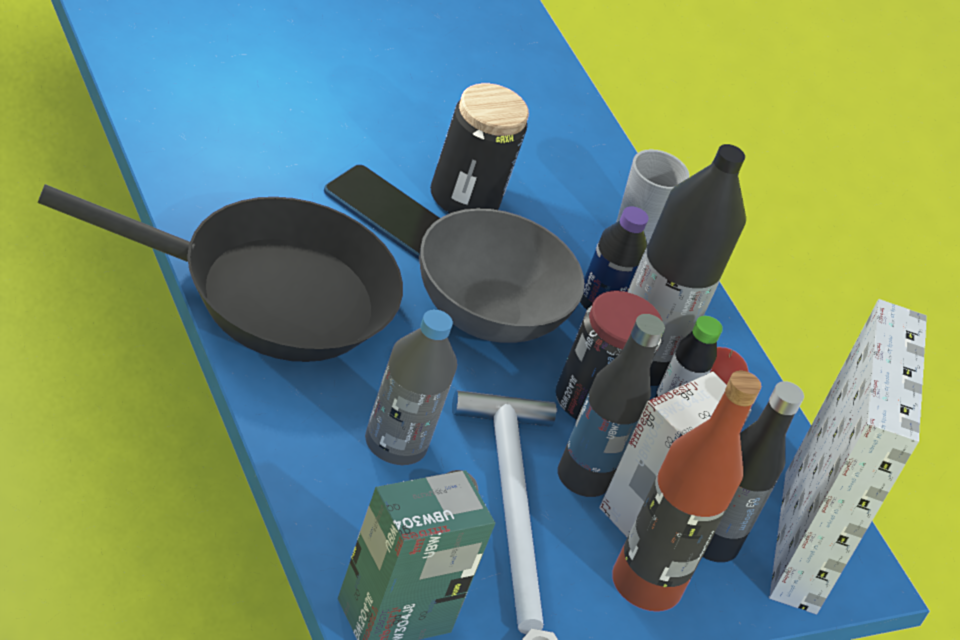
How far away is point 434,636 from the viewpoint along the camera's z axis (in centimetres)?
205.2

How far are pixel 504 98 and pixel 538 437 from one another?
42.4 cm

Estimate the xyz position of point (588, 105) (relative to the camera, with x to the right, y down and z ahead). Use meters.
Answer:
(0.141, -0.279, 2.745)

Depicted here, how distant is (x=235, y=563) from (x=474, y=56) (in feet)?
2.46

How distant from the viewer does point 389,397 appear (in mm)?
2150

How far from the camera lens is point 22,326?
9.983 feet

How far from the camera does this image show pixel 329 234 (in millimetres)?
2400

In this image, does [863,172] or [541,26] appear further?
[863,172]

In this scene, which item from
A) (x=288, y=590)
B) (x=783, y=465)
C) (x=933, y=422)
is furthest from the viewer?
(x=933, y=422)

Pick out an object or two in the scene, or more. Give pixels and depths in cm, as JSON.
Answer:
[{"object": "bowl", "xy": [499, 275], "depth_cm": 244.6}, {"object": "box", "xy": [415, 558], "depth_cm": 193.3}]

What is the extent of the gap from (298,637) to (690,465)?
2.995 ft

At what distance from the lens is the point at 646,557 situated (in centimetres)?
210.4

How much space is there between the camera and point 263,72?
2618 mm

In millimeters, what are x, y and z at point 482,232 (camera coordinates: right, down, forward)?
(3, -101, 2441)

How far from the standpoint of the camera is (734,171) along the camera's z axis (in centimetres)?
221.2

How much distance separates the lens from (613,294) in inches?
89.53

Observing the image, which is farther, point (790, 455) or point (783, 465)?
point (790, 455)

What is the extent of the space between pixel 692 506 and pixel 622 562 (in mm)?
136
